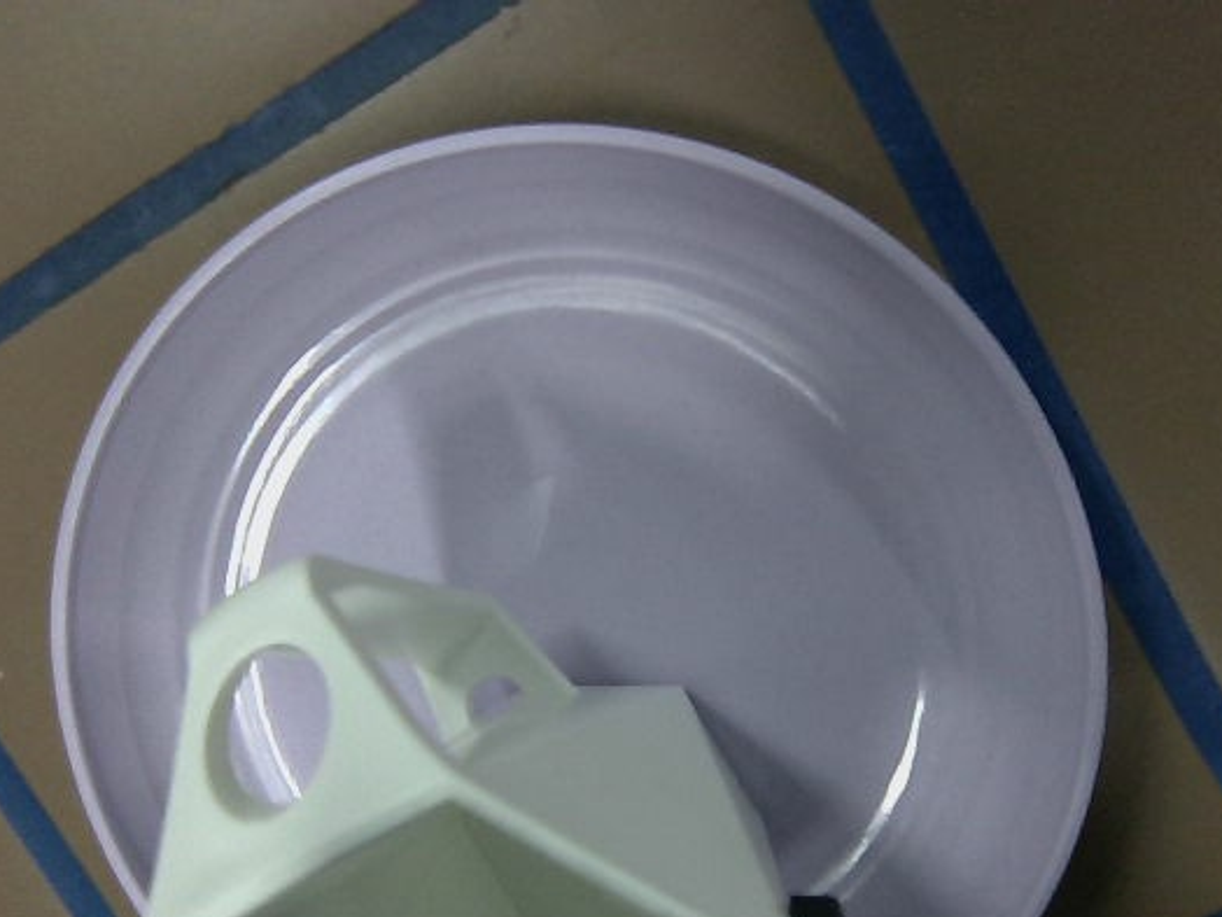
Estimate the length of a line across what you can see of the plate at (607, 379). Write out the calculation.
Real size ≈ 19.2 cm
Edges: (76, 477), (1100, 613)
Size in the image = √((1100 - 76)² + (613 - 477)²) = 1033 px
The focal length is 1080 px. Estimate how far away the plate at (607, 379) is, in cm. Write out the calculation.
Distance = focal length · real size / size in the image = 1080 · 19.2 / 1033 = 20.1 cm
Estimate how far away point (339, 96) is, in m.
0.21
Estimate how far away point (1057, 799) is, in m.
0.20
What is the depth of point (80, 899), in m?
0.25
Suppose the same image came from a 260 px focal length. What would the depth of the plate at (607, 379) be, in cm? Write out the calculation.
Distance = focal length · real size / size in the image = 260 · 19.2 / 1033 = 4.8 cm
